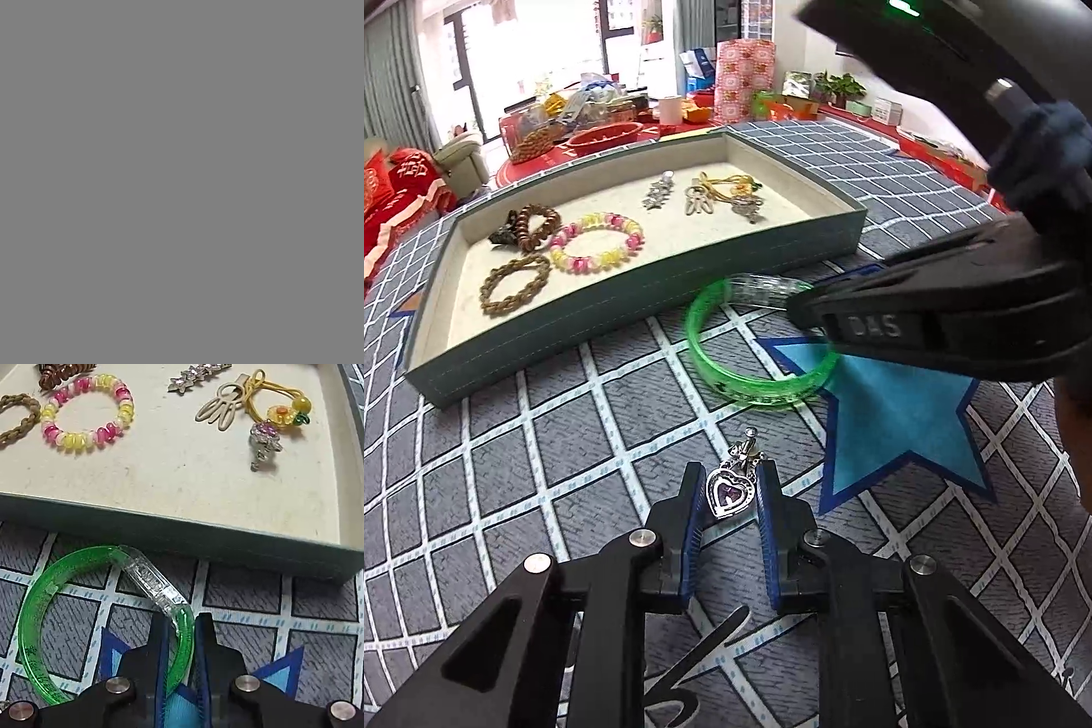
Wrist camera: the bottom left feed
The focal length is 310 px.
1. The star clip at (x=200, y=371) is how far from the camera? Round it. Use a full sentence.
Along the camera's viewing axis, the star clip at (x=200, y=371) is 20 cm out.
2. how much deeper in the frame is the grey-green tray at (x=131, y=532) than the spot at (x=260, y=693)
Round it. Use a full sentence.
Compared with the spot at (x=260, y=693), the grey-green tray at (x=131, y=532) is farther from the lens by 5 cm.
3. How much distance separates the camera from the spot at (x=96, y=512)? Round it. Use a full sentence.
By my estimate, the spot at (x=96, y=512) is 12 cm from the camera.
